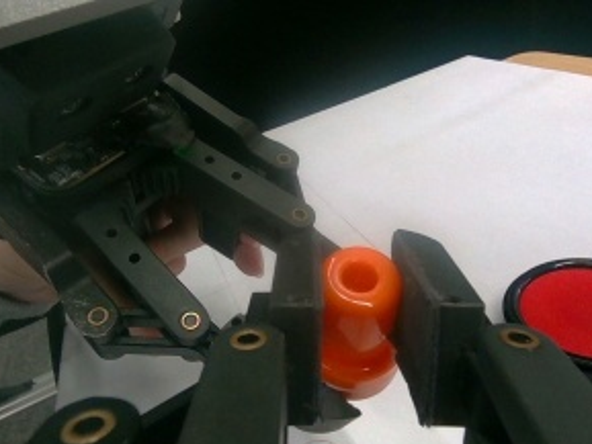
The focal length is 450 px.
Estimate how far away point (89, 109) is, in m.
0.110
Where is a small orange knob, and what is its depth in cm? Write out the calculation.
Location: (361, 275)
Opposite edges: (359, 398), (363, 248)
Size in pixels = √((363 - 359)² + (398 - 248)²) = 150 px
Actual size ≈ 3.3 cm
Depth = focal length × actual size / size in pixels = 450 × 3.3 / 150 = 9.9 cm
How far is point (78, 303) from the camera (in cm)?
10.8
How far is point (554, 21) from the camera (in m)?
0.882
